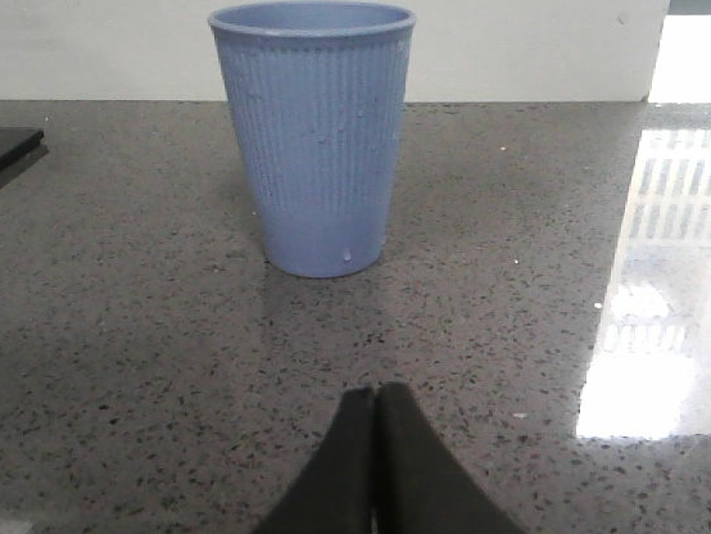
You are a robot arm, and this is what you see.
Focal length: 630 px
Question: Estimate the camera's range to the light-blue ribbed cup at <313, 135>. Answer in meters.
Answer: 0.240 meters

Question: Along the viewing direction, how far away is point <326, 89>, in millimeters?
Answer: 230 millimeters

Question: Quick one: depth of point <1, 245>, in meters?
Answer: 0.316 meters

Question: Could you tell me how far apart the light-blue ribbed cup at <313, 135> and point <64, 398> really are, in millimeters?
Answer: 127 millimeters

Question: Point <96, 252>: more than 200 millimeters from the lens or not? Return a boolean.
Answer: True

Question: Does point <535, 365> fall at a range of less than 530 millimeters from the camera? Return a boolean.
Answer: True

